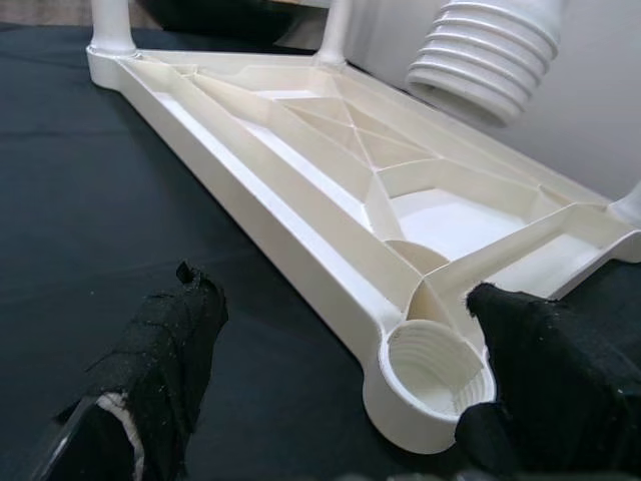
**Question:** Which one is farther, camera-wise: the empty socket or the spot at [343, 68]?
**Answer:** The spot at [343, 68].

